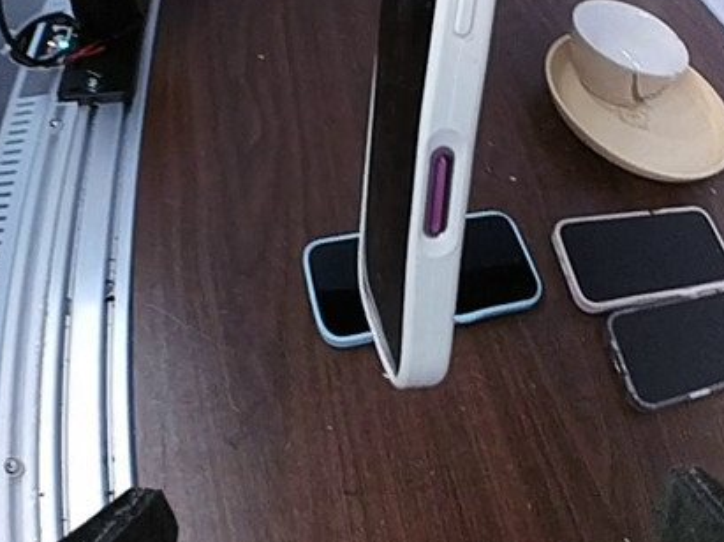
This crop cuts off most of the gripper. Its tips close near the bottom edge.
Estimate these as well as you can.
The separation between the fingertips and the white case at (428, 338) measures 4.5 cm.
